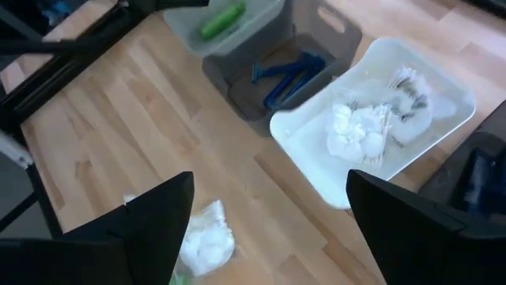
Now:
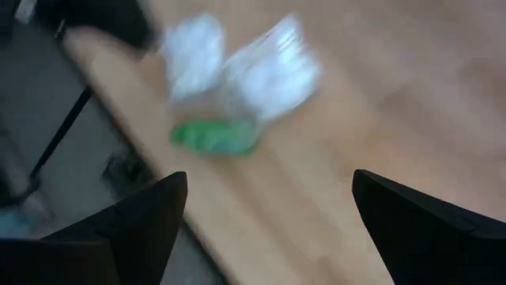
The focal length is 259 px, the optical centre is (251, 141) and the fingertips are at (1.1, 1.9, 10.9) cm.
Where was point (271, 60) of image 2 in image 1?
[211, 226]
